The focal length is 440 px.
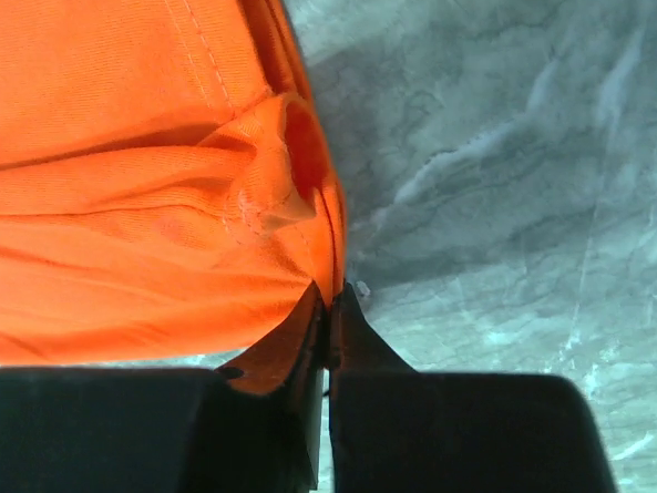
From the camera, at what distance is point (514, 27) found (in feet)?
0.292

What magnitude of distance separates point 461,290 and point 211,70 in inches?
3.93

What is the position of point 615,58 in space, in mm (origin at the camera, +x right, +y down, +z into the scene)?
(62, -41, 89)

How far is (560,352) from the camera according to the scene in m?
0.155

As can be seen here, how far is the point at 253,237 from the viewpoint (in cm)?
13.0

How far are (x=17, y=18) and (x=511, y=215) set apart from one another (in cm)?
13.2

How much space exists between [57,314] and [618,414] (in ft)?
0.744

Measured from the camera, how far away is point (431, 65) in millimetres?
98

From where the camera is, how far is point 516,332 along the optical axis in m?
0.152

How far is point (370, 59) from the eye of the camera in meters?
0.099

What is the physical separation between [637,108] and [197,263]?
0.126 metres

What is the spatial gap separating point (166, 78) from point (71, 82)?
2.5cm

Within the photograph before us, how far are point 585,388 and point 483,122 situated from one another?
4.89 inches

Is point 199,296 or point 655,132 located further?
point 199,296

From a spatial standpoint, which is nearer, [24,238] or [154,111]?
[154,111]

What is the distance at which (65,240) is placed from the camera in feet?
0.457

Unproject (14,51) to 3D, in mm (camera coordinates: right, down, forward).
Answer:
(-75, -47, 105)

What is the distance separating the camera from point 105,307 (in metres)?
0.161

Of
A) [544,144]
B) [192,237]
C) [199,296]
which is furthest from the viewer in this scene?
[199,296]

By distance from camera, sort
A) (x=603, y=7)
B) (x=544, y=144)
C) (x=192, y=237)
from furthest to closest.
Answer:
(x=192, y=237) > (x=544, y=144) > (x=603, y=7)

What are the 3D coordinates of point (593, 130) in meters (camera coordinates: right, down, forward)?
(0.063, -0.028, 0.100)

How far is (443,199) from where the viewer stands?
4.75 inches
